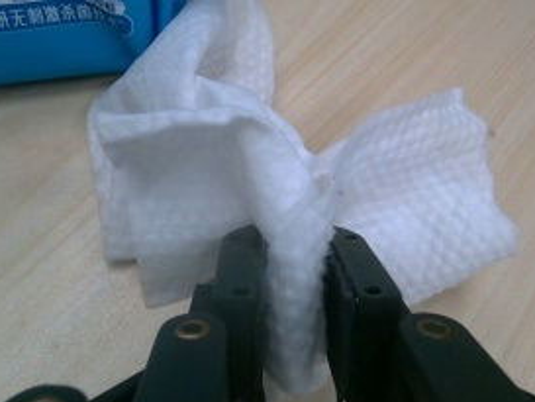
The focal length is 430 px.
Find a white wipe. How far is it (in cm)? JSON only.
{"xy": [206, 169], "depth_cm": 9.2}
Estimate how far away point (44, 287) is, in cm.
10.6
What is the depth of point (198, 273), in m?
0.097
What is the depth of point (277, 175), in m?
0.087
